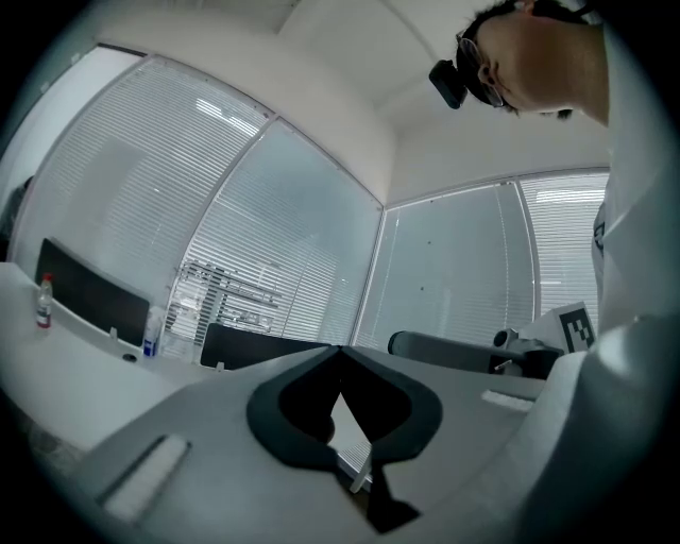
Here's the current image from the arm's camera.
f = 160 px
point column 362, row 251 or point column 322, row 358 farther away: Point column 362, row 251
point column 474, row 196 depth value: 0.86 m
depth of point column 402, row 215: 1.27 m
